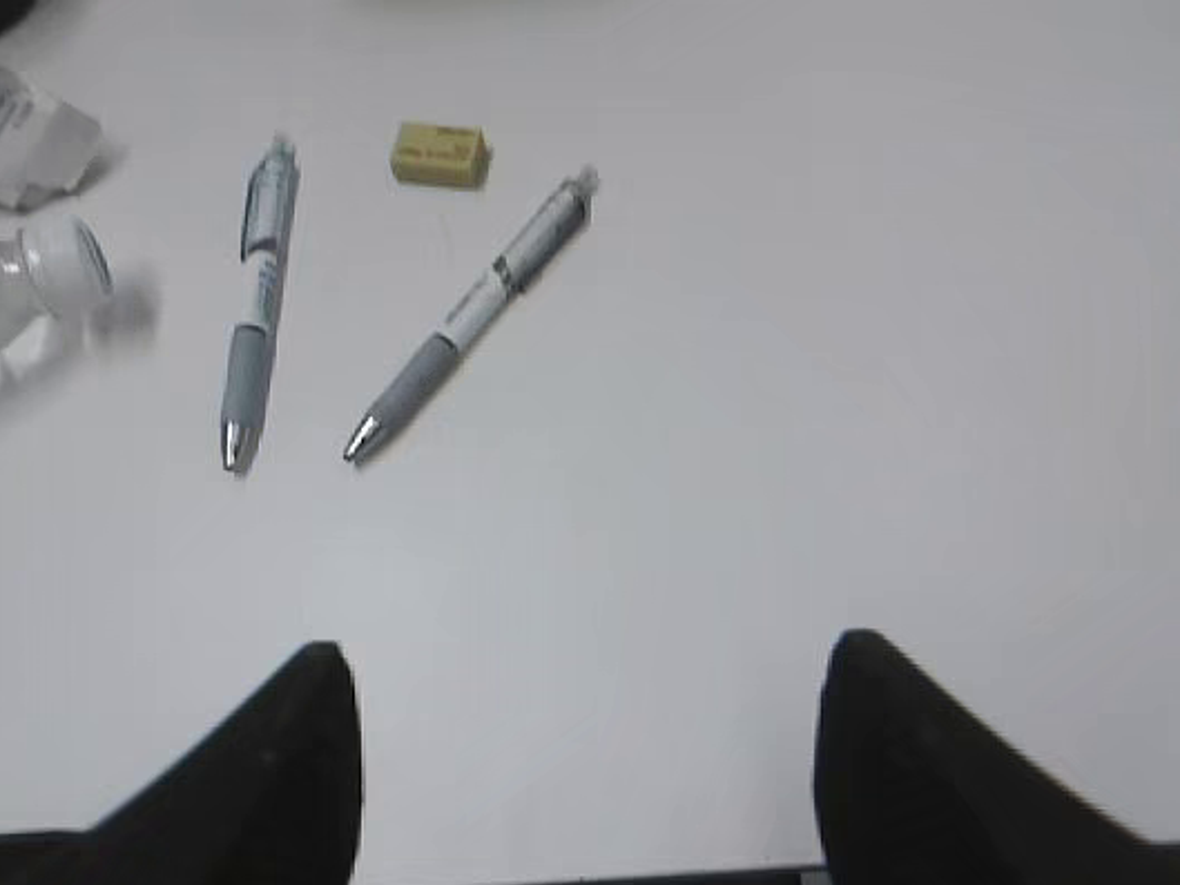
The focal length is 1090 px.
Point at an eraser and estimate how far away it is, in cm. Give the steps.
Pixel: (431, 154)
Edges: (394, 151), (487, 159)
Size in the image = √((487 - 394)² + (159 - 151)²) = 93 px
Physical size ≈ 3.5 cm
Distance from the camera = focal length × physical size / size in the image = 1090 × 3.5 / 93 = 41.0 cm
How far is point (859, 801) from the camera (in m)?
0.105
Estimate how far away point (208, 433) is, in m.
0.374
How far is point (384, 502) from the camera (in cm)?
35.8
